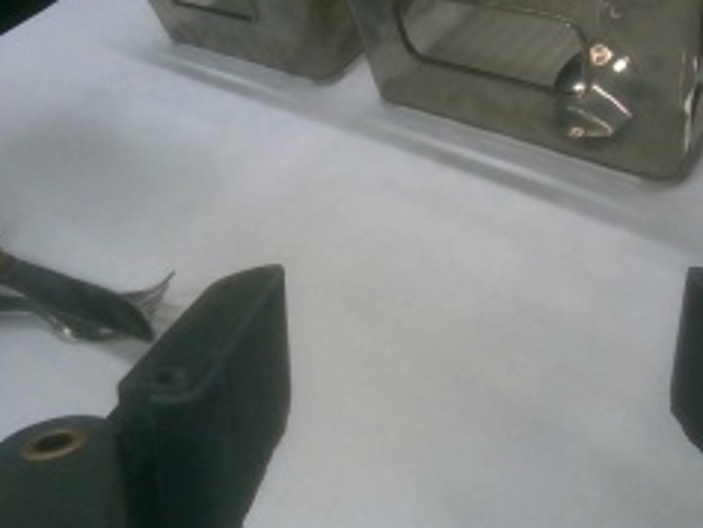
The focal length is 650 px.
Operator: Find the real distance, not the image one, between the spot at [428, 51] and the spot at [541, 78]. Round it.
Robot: 5 centimetres
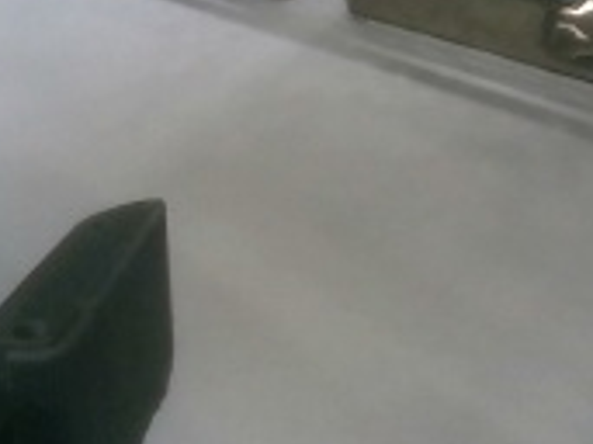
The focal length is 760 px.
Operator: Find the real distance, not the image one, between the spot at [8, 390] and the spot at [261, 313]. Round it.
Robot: 16 centimetres
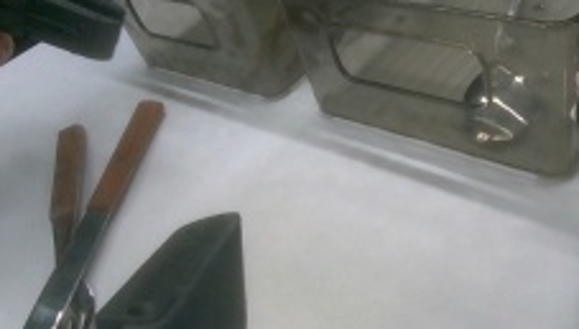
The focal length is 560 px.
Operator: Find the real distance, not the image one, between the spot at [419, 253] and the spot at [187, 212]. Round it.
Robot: 13 centimetres
